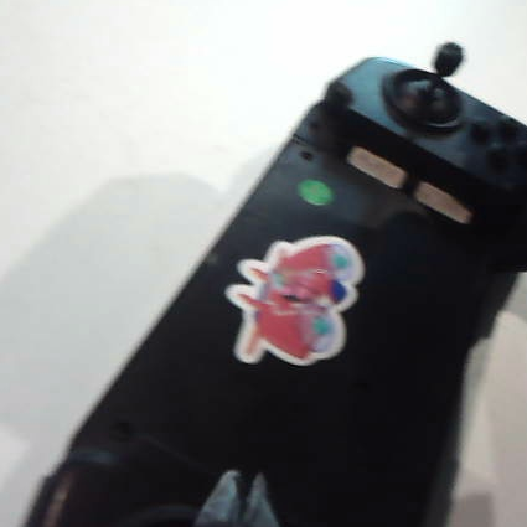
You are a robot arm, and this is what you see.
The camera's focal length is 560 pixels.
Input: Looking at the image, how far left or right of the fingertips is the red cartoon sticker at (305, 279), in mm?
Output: 11 to the right
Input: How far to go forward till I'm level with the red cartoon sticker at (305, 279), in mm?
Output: 73
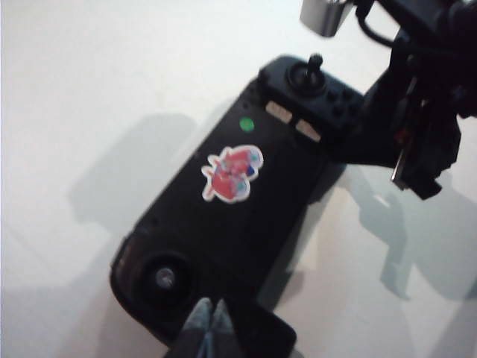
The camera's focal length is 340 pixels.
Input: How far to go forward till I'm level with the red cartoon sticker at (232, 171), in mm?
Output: 125
